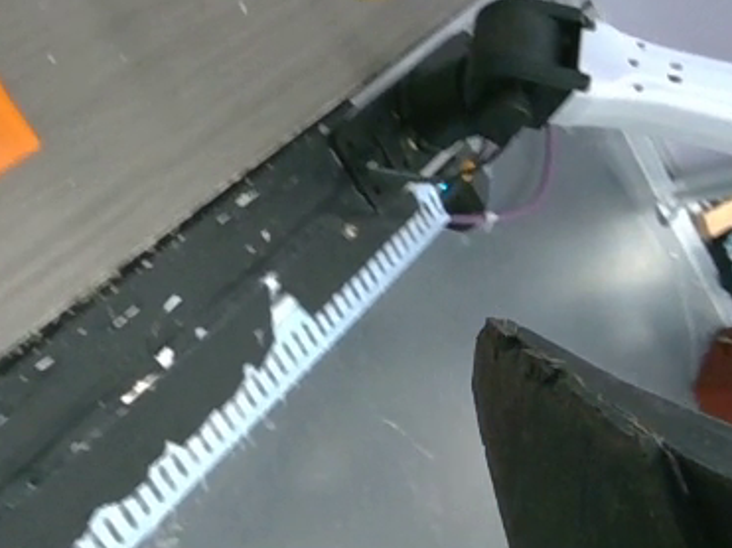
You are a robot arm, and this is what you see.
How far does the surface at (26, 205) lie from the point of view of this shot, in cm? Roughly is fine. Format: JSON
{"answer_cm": 47}

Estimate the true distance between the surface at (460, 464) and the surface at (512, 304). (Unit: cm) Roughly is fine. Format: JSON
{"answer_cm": 15}

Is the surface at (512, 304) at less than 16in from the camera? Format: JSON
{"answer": false}

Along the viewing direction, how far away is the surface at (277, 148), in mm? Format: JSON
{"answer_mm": 601}

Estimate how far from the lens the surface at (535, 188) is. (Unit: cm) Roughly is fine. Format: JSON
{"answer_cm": 79}

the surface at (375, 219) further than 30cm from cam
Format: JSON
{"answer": true}

